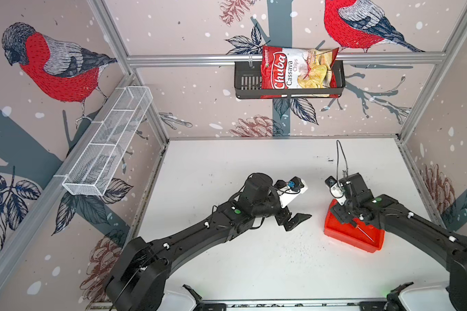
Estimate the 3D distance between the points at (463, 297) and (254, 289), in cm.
57.1
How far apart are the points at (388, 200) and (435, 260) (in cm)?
16.9
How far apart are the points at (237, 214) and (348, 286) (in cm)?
48.5
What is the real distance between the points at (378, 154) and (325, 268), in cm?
59.1
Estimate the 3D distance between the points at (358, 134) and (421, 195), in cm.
40.8
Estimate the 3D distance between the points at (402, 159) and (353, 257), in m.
0.55
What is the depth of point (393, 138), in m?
1.23
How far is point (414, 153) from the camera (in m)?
1.21
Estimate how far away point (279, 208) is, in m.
0.70
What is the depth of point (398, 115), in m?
1.18
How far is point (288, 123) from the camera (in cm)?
122.5
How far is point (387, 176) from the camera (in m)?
1.09
